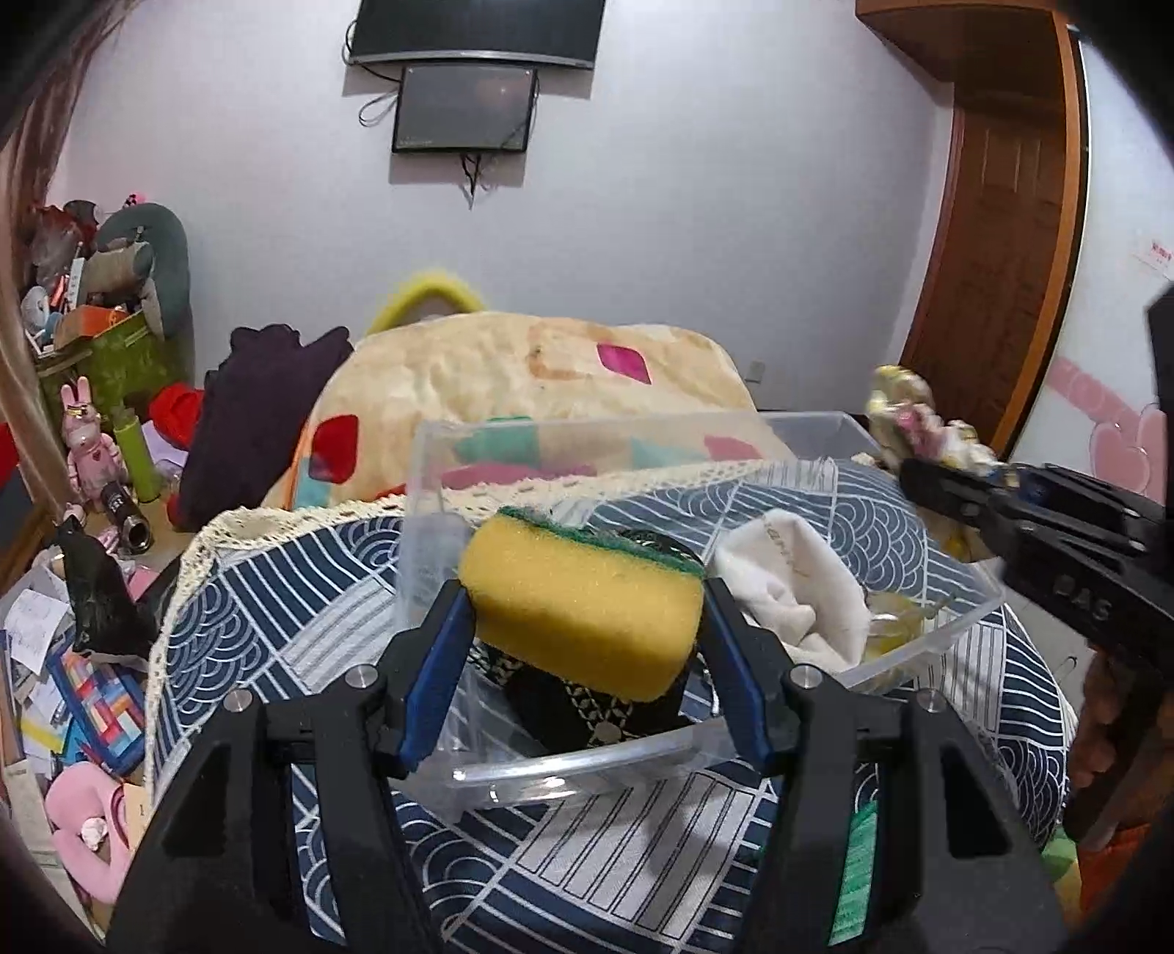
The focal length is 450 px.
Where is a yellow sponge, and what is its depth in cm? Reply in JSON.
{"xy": [605, 614], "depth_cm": 9.9}
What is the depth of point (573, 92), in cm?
99.7
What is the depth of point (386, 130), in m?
0.93
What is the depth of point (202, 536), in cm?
21.8
